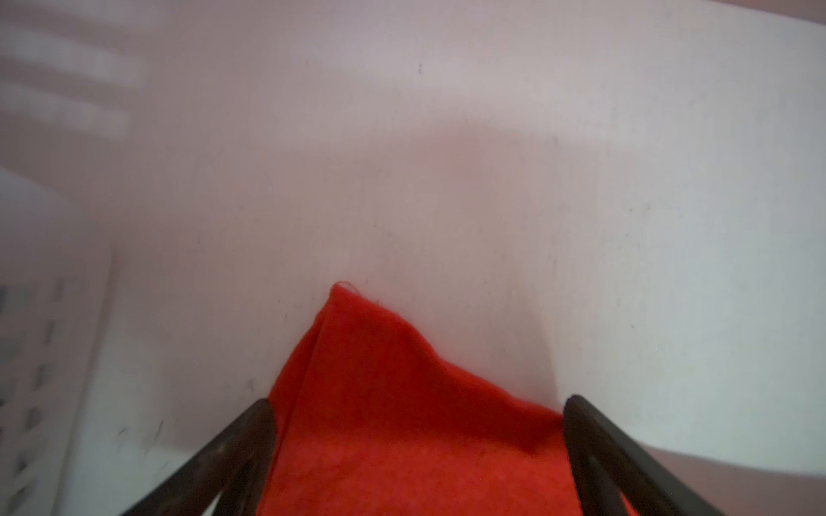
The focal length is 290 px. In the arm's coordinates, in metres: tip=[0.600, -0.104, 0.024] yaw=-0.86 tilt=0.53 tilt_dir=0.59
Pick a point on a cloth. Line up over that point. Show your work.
Cloth: pixel (402, 425)
Where the gripper would land: (411, 413)
Offset right in the image ≈ -0.003 m
Offset up in the image ≈ -0.004 m
Image right, in the arm's axes = (cos(yaw), sin(yaw)) = (cos(-0.86), sin(-0.86)) = (0.652, -0.758)
Image up, in the arm's axes = (-sin(yaw), cos(yaw)) = (0.758, 0.652)
Move = offset right × image right + offset up × image up = -0.003 × (0.652, -0.758) + (-0.004) × (0.758, 0.652) = (-0.005, 0.000) m
Goal = tip + move = (0.600, -0.104) + (-0.005, 0.000) = (0.595, -0.104) m
Length of the move = √((-0.005)² + 0.000²) = 0.005 m
Lined up before moving (within 0.02 m)? 0.005 < 0.02, so yes
